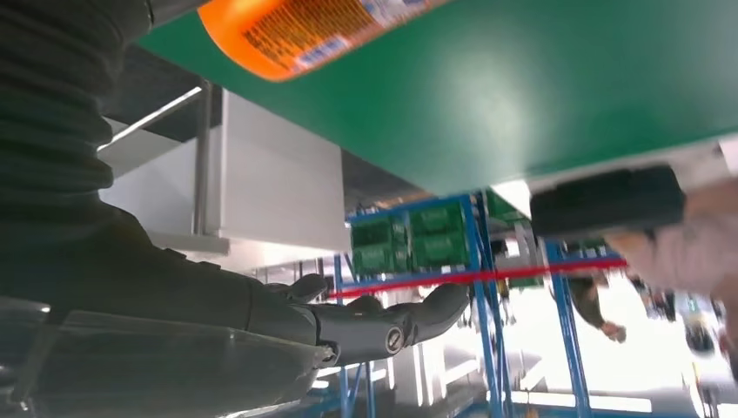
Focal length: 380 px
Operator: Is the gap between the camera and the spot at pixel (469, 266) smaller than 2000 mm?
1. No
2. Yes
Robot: 1. No
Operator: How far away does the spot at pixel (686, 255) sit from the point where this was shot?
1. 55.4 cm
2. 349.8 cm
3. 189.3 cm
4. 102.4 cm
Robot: 4. 102.4 cm
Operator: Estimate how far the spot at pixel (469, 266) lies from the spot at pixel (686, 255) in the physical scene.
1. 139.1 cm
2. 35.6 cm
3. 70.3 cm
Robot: 1. 139.1 cm
